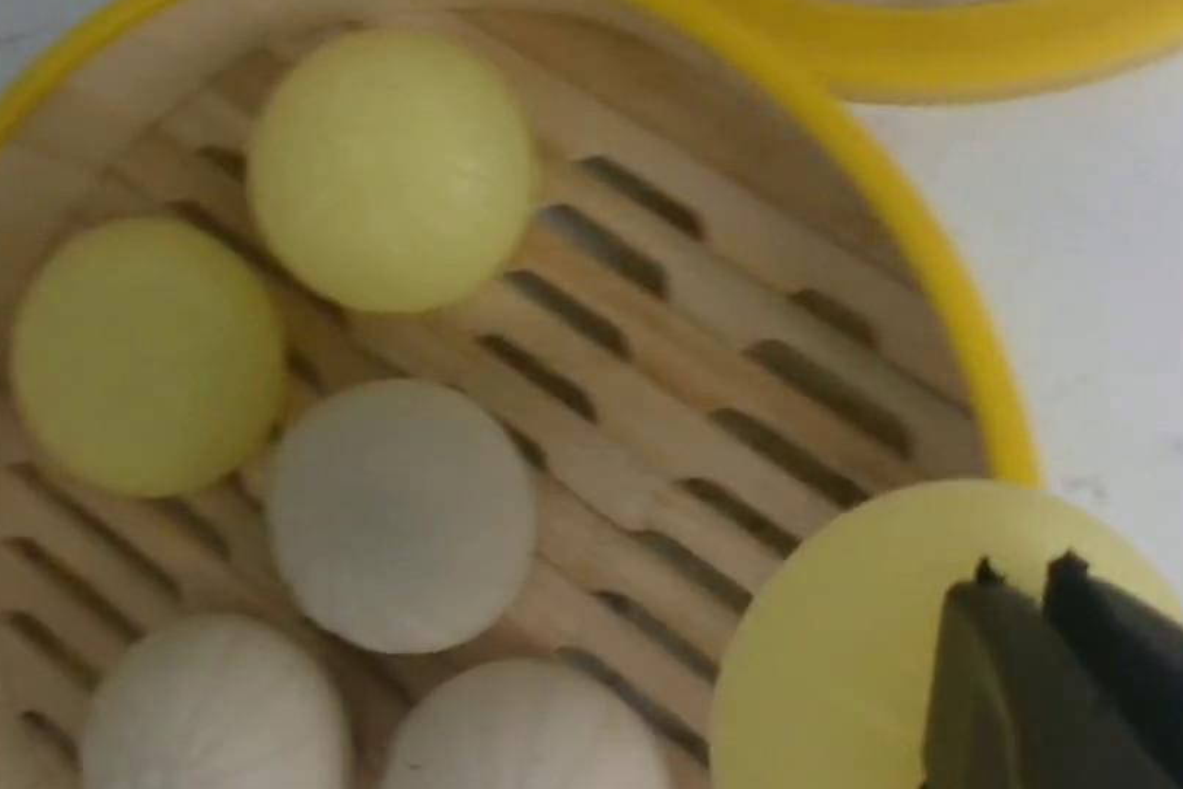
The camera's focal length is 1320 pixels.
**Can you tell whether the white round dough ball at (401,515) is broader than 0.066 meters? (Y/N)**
N

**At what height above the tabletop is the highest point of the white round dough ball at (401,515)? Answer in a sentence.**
It reaches 0.06 meters.

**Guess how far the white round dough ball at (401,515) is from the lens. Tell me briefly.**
Estimated at 0.24 meters.

